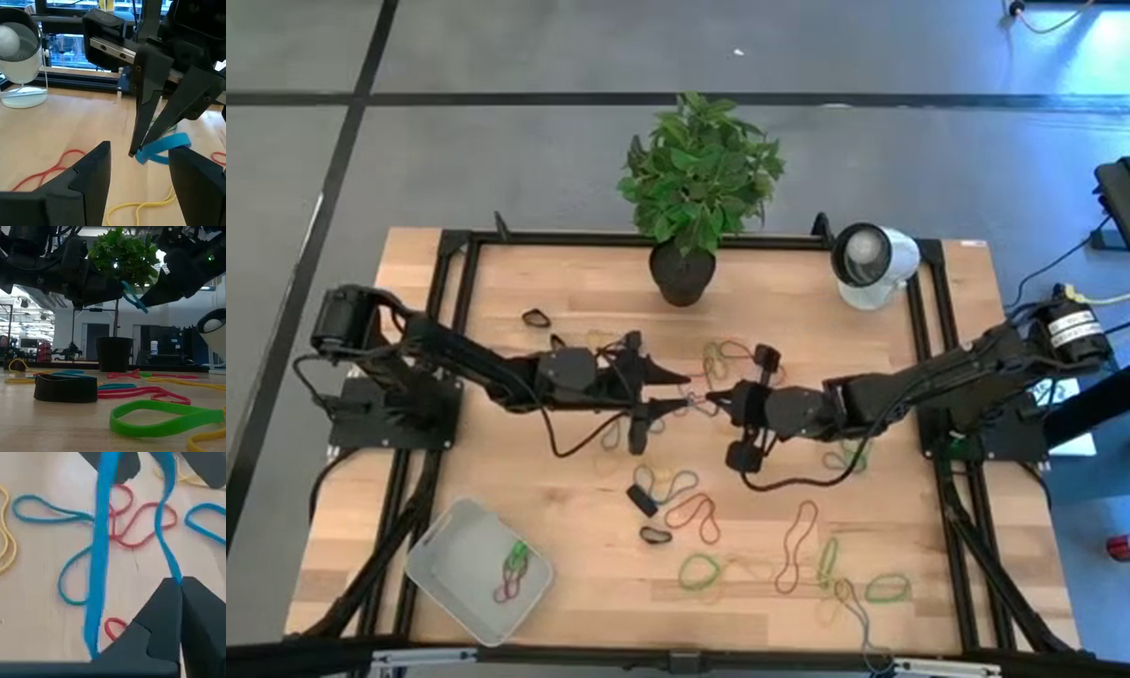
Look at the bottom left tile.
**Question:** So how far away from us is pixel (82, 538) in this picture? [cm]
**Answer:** 28.4 centimeters, roughly.

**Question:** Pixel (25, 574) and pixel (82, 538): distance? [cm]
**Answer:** About 5.7 centimeters, straight-line.

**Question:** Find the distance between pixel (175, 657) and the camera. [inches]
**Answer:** Close to 2.4 inches.

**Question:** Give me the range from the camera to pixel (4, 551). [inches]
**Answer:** Estimated at 10.3 inches.

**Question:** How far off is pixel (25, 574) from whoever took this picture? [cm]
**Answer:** It's about 25.5 centimeters away.

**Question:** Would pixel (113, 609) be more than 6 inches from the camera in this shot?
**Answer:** Yes

